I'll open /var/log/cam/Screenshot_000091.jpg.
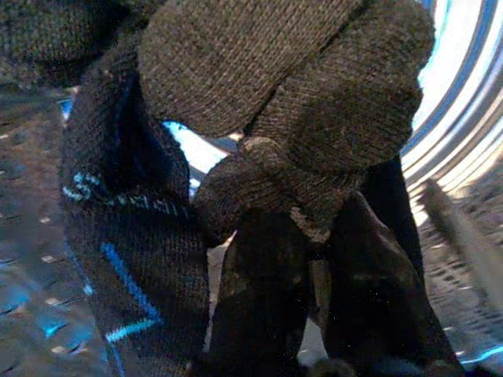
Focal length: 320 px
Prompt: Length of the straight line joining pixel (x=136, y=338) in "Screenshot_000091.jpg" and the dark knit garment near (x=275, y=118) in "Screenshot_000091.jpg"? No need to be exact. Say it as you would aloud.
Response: Two inches

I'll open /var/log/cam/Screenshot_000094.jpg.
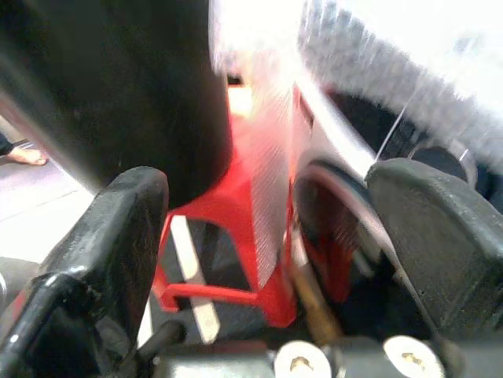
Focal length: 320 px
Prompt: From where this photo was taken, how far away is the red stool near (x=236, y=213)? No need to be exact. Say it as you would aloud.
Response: Nineteen inches

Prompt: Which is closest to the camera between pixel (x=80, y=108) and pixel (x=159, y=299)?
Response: Pixel (x=80, y=108)

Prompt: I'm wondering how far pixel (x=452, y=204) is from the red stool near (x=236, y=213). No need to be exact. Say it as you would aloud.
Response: Seventeen inches

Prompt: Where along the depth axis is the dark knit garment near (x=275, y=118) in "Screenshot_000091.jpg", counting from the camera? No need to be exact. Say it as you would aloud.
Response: Two inches

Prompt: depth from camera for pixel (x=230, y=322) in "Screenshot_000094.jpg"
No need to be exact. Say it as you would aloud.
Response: Thirty-two inches

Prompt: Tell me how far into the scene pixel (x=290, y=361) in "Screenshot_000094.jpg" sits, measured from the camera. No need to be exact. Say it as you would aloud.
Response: Two inches

